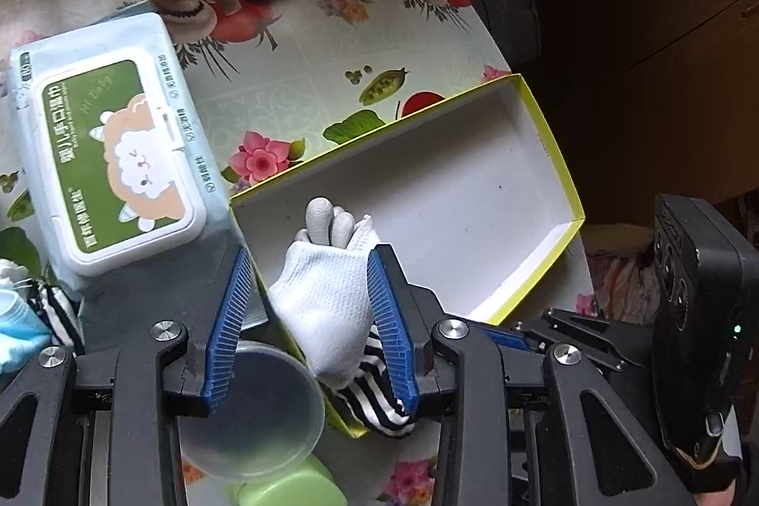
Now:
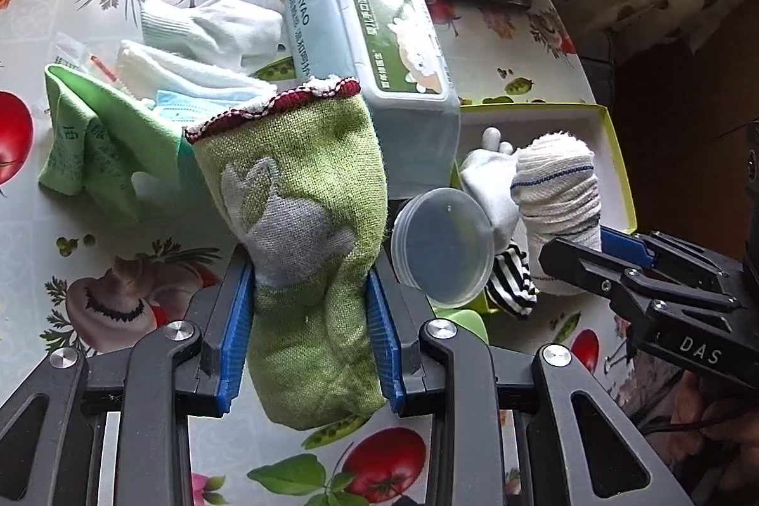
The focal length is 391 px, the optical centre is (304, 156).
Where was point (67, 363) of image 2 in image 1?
on the gripper
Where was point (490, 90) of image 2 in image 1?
[335, 112]
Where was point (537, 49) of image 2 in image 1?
[410, 19]
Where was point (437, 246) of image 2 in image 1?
[230, 420]
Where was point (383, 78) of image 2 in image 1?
[86, 232]
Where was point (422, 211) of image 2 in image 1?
hidden
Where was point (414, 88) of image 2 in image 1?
[134, 228]
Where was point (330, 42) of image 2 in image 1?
[32, 183]
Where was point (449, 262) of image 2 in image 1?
[254, 431]
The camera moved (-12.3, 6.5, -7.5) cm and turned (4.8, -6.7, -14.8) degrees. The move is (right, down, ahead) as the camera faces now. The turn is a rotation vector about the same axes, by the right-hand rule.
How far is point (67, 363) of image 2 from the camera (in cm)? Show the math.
Match in image 1: it moves with the camera, so can't triangulate
Depth by eye ≈ 6.4 cm
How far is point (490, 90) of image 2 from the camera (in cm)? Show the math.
Match in image 1: (335, 112)
Lens distortion: too large to triangulate
Depth by eye ≈ 34.5 cm
